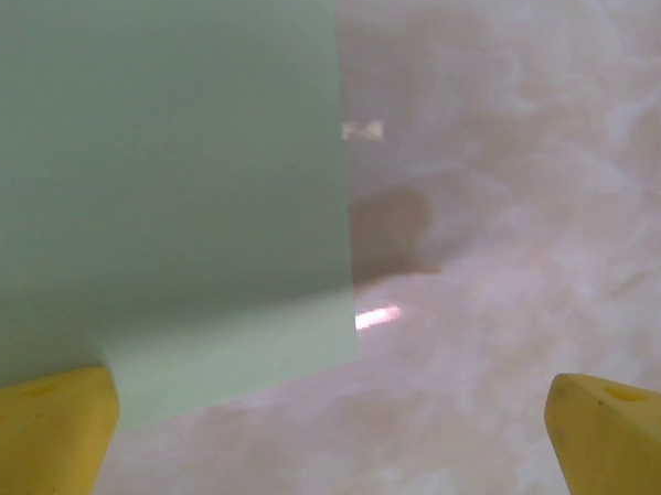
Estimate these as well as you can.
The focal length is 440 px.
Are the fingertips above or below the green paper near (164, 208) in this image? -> below
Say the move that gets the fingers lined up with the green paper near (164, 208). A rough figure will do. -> left by 0.03 m, up by 0.04 m
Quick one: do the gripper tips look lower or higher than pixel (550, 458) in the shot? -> higher
